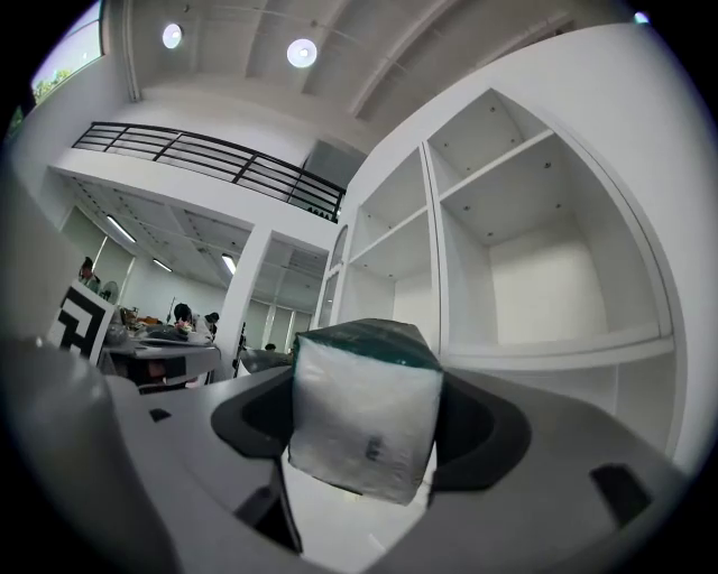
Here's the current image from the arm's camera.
<question>Is the spot at pixel (365, 191) out past 30 inches from the camera? (Y/N)</question>
<answer>Y.</answer>
<question>Which sits closer to the camera, the spot at pixel (496, 170) or the spot at pixel (450, 154), in this frame?</question>
<answer>The spot at pixel (496, 170).</answer>
<question>The spot at pixel (273, 179) is less than 54 inches from camera, true? (Y/N)</question>
<answer>N.</answer>
<question>How far does the camera sit from the spot at pixel (282, 146)?</question>
<answer>91 inches.</answer>
